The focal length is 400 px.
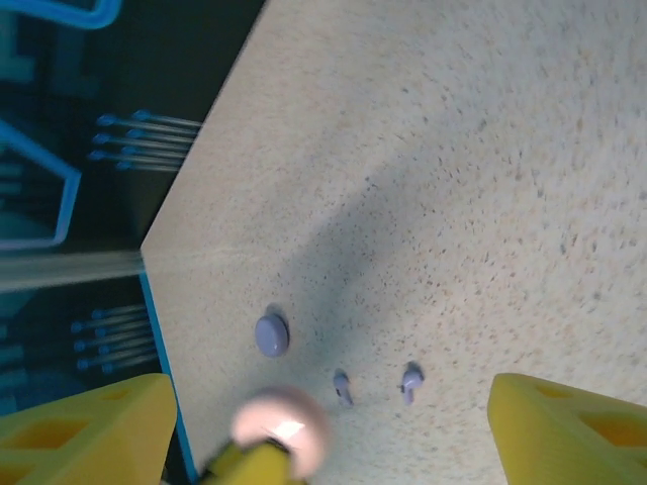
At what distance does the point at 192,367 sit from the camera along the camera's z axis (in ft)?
2.21

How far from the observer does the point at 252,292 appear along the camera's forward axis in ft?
1.66

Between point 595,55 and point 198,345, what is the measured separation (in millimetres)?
620

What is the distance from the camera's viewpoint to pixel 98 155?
22.38 inches

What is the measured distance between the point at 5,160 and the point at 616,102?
65.7 centimetres

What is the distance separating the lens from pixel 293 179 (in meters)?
0.43

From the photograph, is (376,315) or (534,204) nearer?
(534,204)

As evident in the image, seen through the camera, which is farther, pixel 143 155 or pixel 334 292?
pixel 143 155

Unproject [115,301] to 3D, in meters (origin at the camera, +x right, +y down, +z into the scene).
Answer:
(-0.442, 0.116, 0.830)

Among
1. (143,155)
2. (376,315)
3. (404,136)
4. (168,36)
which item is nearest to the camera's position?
(404,136)

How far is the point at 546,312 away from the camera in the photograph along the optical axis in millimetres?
245

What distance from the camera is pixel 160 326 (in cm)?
78.5

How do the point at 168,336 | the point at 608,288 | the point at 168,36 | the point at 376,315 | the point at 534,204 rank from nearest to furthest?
1. the point at 608,288
2. the point at 534,204
3. the point at 376,315
4. the point at 168,36
5. the point at 168,336

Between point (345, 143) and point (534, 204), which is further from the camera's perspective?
point (345, 143)

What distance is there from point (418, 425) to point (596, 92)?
0.27 m

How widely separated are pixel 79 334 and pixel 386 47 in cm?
76.4

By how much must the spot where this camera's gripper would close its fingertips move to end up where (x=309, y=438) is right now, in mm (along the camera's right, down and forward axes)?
(-9, 57, 95)

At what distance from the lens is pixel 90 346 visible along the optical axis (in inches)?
30.12

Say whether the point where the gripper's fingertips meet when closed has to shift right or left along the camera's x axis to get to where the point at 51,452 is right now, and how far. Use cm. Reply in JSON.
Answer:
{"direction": "left", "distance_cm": 4.3}

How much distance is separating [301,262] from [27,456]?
36.8cm

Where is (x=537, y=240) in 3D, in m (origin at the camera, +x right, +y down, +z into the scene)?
(0.133, -0.004, 0.246)

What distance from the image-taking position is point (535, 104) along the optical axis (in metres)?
0.24

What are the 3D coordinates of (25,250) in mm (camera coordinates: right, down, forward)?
(-548, 6, 717)

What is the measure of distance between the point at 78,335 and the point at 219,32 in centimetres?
62.9

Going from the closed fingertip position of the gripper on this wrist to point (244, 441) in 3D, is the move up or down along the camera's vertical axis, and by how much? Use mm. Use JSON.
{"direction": "down", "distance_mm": 62}

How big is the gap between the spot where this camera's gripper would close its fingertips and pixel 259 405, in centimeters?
11.4

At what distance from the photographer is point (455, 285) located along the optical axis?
11.47 inches
